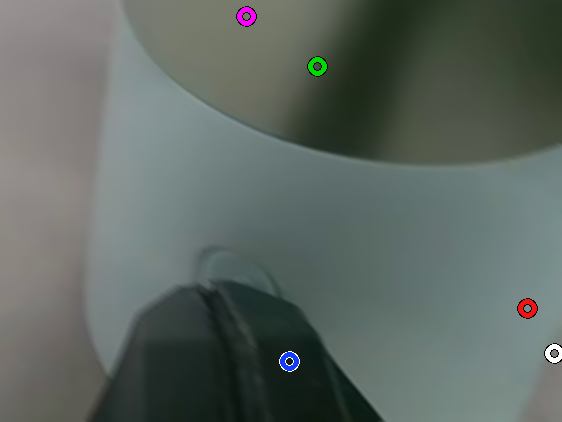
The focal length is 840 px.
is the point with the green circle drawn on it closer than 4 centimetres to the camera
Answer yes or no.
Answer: No.
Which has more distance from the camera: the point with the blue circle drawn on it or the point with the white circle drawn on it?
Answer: The point with the white circle drawn on it.
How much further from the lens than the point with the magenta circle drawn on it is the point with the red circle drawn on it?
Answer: 2.7 centimetres.
